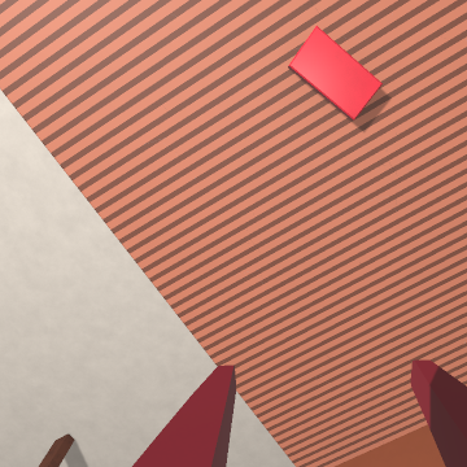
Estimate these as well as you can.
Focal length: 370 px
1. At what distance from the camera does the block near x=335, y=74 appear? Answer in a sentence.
Its depth is about 33.2 centimetres.
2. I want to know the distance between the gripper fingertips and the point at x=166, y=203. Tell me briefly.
Approximately 32.1 centimetres.
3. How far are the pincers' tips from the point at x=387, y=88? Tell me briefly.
32.3 centimetres, roughly.
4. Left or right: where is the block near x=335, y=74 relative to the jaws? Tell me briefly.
Right!
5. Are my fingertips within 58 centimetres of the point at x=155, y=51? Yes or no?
yes
